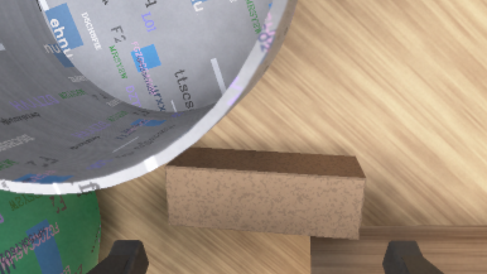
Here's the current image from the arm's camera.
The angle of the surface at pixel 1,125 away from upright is 1°.
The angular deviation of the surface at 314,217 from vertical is 90°.
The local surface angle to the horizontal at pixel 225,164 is 88°.
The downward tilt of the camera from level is 74°.
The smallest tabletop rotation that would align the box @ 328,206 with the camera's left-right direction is 1°.
